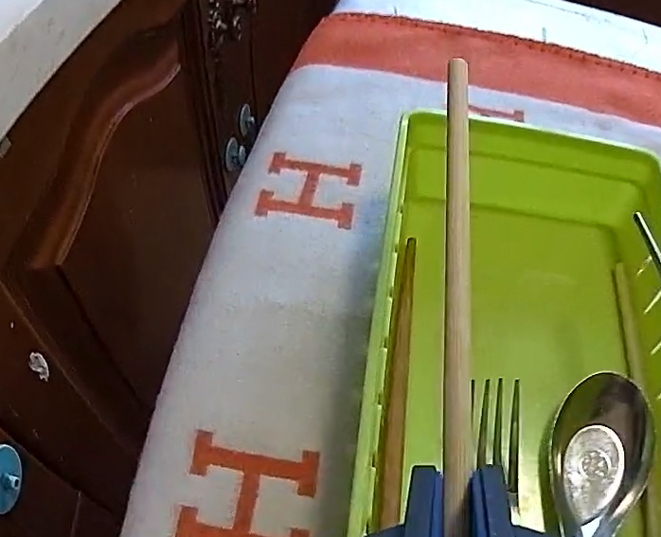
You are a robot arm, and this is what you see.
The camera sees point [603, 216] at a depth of 258 mm.
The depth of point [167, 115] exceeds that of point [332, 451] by 257 mm.
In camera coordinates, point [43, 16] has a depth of 231 mm.
